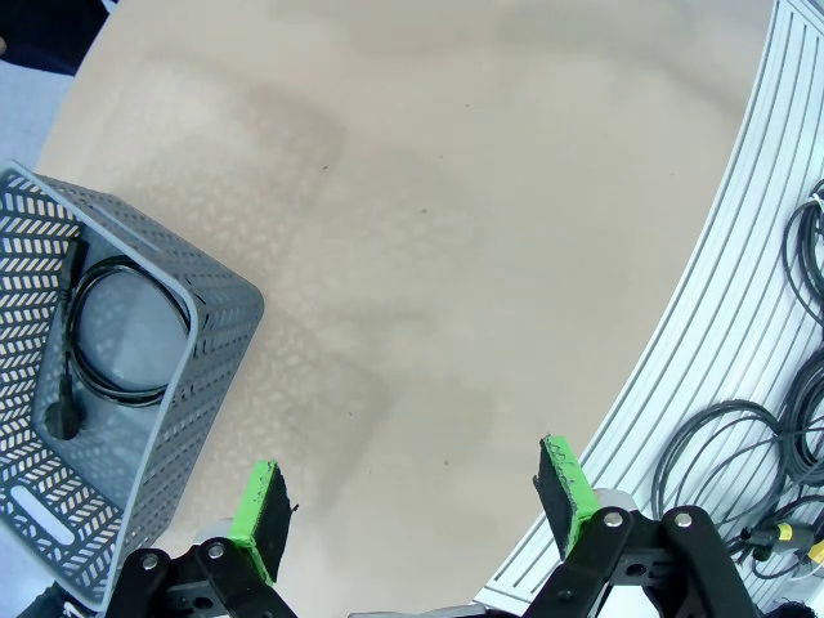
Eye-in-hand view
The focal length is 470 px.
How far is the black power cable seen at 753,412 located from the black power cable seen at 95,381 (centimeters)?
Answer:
~74.4 centimetres
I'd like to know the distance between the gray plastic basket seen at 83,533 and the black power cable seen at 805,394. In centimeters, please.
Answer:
~85.2 centimetres
